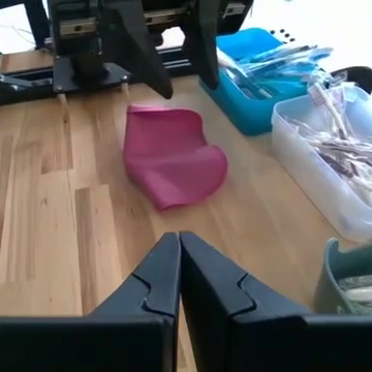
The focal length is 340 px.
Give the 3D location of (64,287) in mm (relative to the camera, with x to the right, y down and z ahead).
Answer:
(-125, 104, 333)

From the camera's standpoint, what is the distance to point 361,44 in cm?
242.9

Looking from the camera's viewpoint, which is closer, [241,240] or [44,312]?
[44,312]

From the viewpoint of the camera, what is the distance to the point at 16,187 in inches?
16.47

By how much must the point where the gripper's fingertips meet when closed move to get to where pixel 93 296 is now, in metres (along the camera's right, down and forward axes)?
(-0.092, 0.092, 0.219)

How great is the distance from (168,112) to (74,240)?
0.694 feet

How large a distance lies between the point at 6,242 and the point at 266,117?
0.361 m

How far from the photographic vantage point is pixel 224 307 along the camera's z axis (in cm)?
6.3

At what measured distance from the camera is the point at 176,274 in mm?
74

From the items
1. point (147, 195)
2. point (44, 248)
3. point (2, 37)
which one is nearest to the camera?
point (44, 248)

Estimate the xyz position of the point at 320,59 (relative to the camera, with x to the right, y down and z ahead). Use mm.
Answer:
(177, -168, 465)

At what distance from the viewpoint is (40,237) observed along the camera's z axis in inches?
14.58

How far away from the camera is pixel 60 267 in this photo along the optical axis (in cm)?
34.6

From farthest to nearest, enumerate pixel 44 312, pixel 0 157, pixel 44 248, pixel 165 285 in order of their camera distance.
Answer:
1. pixel 0 157
2. pixel 44 248
3. pixel 44 312
4. pixel 165 285

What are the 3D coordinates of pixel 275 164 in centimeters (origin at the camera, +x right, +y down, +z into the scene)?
(11.6, -2.8, 45.6)

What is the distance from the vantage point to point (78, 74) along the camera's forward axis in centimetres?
54.8

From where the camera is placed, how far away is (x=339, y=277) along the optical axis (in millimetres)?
322

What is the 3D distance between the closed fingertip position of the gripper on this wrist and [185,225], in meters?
0.280

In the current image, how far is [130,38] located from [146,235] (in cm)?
20.9

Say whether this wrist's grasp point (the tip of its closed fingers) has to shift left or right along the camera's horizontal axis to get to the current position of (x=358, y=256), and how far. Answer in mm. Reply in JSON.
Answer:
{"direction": "right", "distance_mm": 156}

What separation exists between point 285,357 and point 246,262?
0.327 meters

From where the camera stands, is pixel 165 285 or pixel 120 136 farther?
pixel 120 136

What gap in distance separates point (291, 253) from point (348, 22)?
113.31 inches

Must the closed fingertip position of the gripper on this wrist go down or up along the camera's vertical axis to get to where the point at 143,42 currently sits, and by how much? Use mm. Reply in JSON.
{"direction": "up", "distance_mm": 129}

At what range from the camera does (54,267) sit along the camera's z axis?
0.346 m

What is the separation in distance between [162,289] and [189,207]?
0.340 meters

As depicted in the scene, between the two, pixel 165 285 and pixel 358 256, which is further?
pixel 358 256
